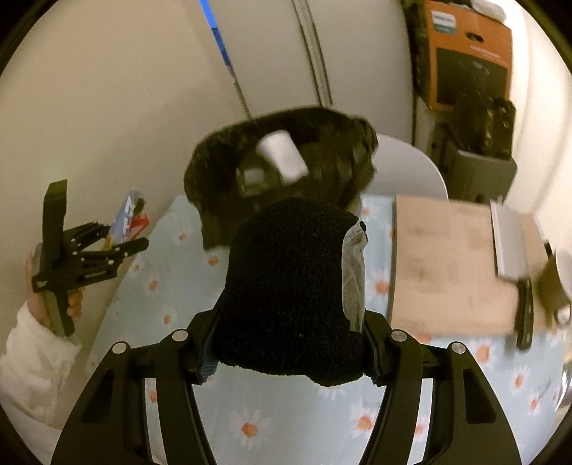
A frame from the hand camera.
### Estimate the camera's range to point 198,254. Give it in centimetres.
approx. 42.9 centimetres

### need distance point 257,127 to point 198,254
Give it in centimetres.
approx. 27.4 centimetres

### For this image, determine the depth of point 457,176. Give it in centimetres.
approx. 64.5 centimetres

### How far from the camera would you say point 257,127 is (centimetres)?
approx. 34.9 centimetres

